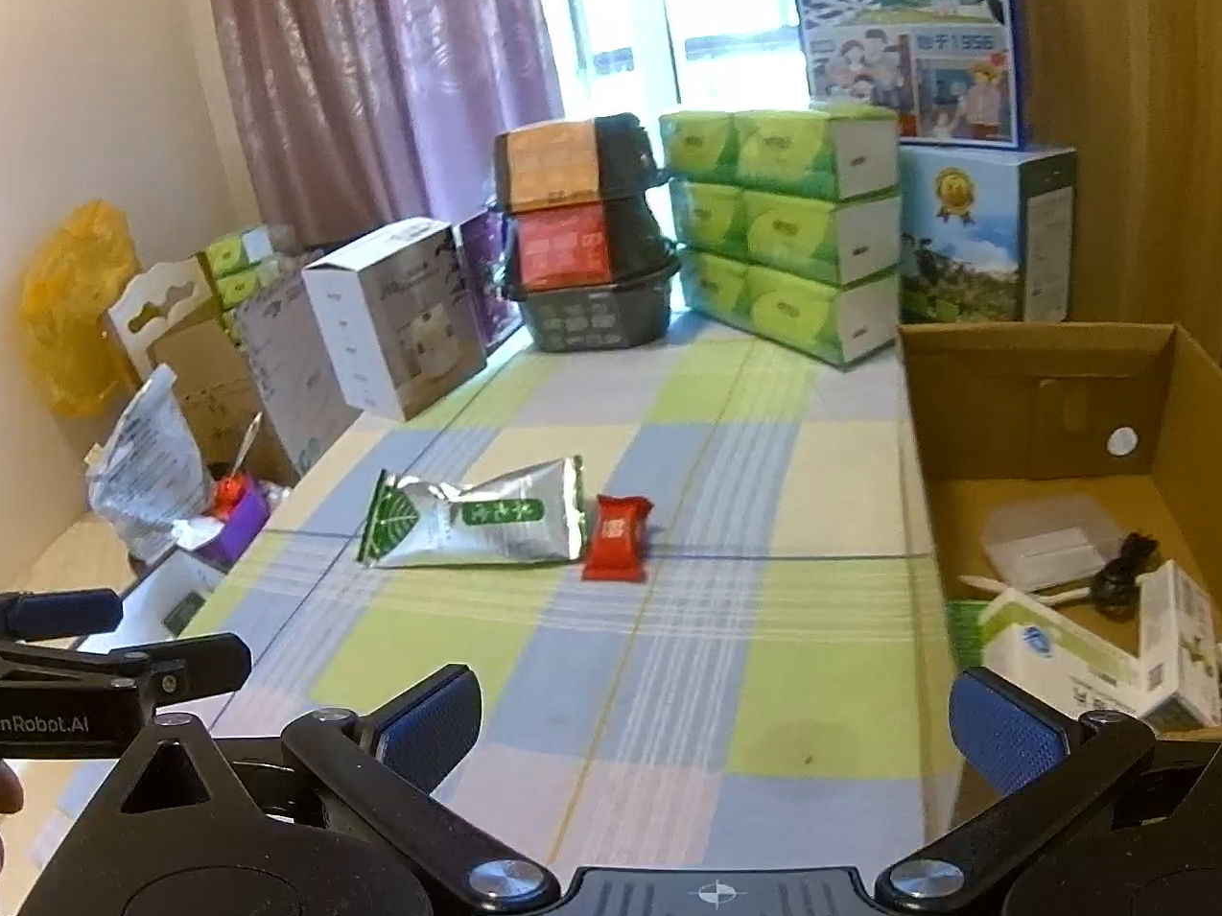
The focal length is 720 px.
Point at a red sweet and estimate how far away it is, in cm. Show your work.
Location: (619, 539)
Opposite edges: (613, 579), (622, 496)
Apparent size = sqrt((622 - 613)**2 + (579 - 496)**2) = 83 px
True size ~ 6.1 cm
Depth = focal length * true size / apparent size = 720 * 6.1 / 83 = 52.9 cm
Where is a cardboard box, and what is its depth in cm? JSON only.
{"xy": [1018, 413], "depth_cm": 47.9}
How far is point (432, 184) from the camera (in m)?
1.576
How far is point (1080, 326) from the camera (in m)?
0.432
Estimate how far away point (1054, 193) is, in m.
0.593
